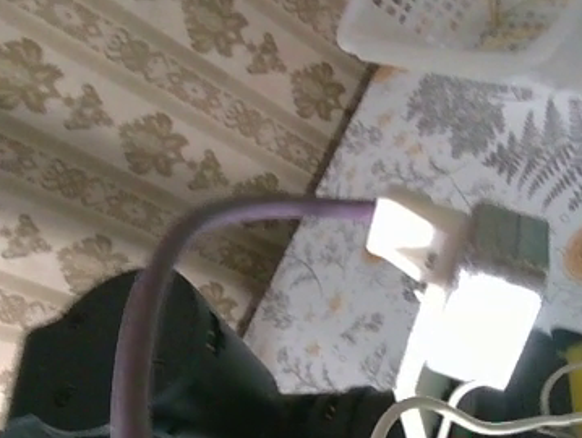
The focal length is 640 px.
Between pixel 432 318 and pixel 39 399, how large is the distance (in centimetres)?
11.4

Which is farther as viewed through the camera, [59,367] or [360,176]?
[360,176]

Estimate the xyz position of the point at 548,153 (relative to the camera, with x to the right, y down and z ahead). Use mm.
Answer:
(182, -47, 437)

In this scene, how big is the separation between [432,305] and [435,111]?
425 millimetres

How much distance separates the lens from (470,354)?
0.17m

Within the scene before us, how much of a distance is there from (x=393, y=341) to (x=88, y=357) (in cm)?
33.6

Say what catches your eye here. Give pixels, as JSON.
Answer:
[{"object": "white cord", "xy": [485, 425]}]

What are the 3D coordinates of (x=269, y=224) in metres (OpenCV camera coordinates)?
(-0.023, 0.008, 0.756)

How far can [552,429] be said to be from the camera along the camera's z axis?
0.615 feet

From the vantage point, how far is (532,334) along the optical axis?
22.4 cm

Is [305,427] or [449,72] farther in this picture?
[449,72]

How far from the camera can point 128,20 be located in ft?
2.15

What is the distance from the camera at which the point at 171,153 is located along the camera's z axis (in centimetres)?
69.6

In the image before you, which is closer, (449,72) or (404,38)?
(449,72)

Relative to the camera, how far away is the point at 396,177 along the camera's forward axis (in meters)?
0.58

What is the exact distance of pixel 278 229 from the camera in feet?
2.50

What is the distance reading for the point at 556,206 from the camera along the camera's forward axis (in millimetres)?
411

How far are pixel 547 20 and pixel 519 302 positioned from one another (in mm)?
395
